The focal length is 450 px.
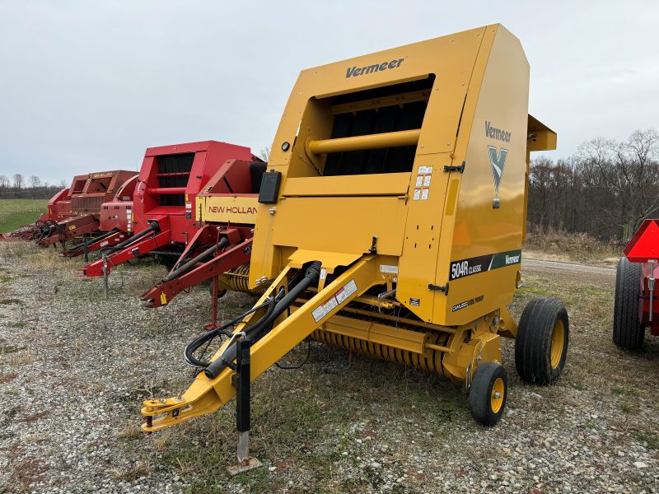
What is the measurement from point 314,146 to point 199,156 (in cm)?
448

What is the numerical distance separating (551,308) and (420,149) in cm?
192

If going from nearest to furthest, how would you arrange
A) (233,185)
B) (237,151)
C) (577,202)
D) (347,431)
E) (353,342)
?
1. (347,431)
2. (353,342)
3. (233,185)
4. (237,151)
5. (577,202)

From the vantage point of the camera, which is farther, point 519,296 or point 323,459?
point 519,296

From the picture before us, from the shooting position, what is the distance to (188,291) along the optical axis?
763cm

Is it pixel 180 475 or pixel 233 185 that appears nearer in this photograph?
pixel 180 475

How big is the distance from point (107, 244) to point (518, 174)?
890 centimetres

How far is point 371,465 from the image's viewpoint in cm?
278

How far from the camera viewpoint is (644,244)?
418cm

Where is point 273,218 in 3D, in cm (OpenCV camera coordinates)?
(-50, -25, 399)

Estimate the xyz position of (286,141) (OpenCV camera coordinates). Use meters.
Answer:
(-0.40, -0.97, 4.09)

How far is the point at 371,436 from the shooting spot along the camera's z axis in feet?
10.2

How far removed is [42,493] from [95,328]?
3.60m

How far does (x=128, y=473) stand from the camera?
103 inches

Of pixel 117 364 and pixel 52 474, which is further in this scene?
pixel 117 364

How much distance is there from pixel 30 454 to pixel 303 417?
5.81 ft

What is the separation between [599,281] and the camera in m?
10.1

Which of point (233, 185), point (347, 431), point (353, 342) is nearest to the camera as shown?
point (347, 431)

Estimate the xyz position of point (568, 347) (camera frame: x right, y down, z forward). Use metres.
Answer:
(2.79, 1.17, 5.21)

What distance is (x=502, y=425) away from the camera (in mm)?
3299

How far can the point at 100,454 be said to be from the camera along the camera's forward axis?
9.29 feet

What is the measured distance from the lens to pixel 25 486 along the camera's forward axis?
251 centimetres

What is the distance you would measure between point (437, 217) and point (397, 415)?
5.08ft
